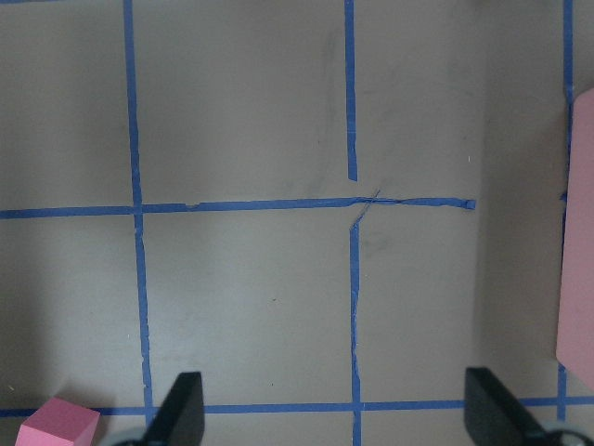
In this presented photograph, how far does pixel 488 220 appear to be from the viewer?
0.477 m

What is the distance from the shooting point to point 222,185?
481 millimetres

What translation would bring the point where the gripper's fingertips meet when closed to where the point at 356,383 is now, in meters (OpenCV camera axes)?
(0.055, 0.125, 0.335)

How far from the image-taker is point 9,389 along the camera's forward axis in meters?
0.506

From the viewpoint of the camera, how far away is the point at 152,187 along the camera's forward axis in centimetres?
48.3

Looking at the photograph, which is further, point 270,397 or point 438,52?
point 270,397

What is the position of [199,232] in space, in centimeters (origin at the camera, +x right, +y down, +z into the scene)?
(-11.2, 0.9, 48.6)

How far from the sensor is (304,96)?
1.548 ft

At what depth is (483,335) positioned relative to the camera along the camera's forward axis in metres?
0.487

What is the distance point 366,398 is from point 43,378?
37.8cm

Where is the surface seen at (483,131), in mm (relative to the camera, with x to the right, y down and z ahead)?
(202, -102, 470)

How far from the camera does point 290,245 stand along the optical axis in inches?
19.09

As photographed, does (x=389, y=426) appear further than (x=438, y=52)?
Yes

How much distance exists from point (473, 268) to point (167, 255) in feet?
1.132

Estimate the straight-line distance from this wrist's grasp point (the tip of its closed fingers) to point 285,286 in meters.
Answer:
0.330

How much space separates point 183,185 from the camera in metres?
0.482

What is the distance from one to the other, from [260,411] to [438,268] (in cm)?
26.2

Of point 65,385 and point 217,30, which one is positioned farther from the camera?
point 65,385

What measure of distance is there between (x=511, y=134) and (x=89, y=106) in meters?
0.466

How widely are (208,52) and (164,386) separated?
382 mm

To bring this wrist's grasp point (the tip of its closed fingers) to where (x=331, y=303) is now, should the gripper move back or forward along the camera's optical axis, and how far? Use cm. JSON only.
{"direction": "forward", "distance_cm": 32.8}

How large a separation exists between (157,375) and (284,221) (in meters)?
0.233

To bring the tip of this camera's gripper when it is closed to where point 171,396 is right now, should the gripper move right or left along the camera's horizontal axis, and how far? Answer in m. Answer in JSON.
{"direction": "left", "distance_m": 0.050}

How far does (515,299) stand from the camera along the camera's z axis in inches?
19.04

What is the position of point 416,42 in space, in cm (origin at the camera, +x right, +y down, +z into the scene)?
(12.7, -19.6, 46.4)
